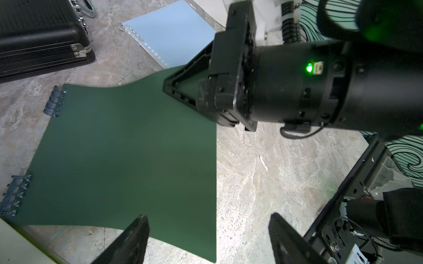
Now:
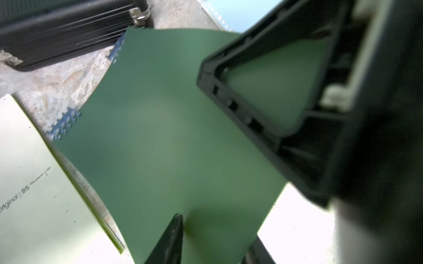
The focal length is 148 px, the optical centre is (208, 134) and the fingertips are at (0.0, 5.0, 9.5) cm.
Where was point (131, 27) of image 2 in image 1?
[71, 58]
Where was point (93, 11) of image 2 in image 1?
[30, 43]
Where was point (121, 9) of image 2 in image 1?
[61, 44]
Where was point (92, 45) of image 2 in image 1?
[23, 72]
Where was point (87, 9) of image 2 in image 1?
[23, 42]
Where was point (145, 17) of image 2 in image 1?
[87, 51]
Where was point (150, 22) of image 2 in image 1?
[91, 55]
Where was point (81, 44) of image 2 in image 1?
[10, 72]
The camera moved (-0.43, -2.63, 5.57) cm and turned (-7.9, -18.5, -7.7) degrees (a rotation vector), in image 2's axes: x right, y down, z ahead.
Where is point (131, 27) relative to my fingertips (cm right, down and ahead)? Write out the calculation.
Same point in image 1: (71, 58)
Lens distortion: small
Corrected for the turn = (71, 58) rotated by (7.9, 18.5, 7.7) degrees = (145, 36)
Parallax in x = 145 - 131 = 14 px
Pixels from centre = 145 - 208 = -63 px
Depth = (focal length * move right - pixels from centre * move ahead) / parallax = (148 * (-0.43) - (-63) * 5.57) / 14 = (-63.64 - (-350.91)) / 14 = 287.27 / 14 = 20.5 cm
Right of the camera ~ -10.8 cm
Down from the camera ~ -13.9 cm
From the fingertips = (right, down, depth) - fingertips = (-10.8, -13.9, 20.5) - (0.0, 5.0, 9.5) = (-10.8, -18.9, 11.0) cm
Between the fingers? no
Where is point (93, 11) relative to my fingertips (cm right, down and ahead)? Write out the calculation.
Same point in image 1: (30, 43)
Lens distortion: small
Corrected for the turn = (30, 43) rotated by (7.9, 18.5, 7.7) degrees = (118, 24)
Parallax in x = 118 - 93 = 25 px
Pixels from centre = 118 - 208 = -90 px
Depth = (focal length * move right - pixels from centre * move ahead) / parallax = (148 * (-0.43) - (-90) * 5.57) / 25 = (-63.64 - (-501.3)) / 25 = 437.66 / 25 = 17.5 cm
Right of the camera ~ -13.7 cm
Down from the camera ~ -13.7 cm
From the fingertips = (right, down, depth) - fingertips = (-13.7, -13.7, 17.5) - (0.0, 5.0, 9.5) = (-13.7, -18.7, 8.0) cm
Between the fingers? no
